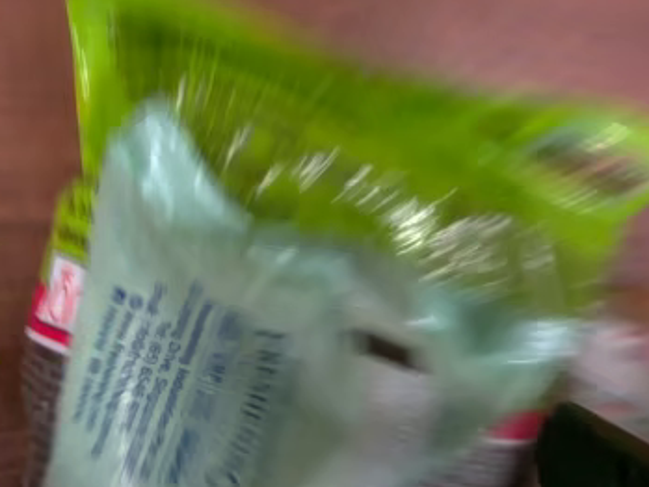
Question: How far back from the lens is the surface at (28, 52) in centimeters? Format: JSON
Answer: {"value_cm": 10.2}

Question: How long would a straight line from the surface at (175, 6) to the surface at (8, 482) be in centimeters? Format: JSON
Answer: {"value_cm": 10.2}

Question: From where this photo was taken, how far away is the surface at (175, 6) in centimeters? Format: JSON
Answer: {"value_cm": 9.1}

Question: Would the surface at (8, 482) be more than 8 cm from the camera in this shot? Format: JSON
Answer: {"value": true}

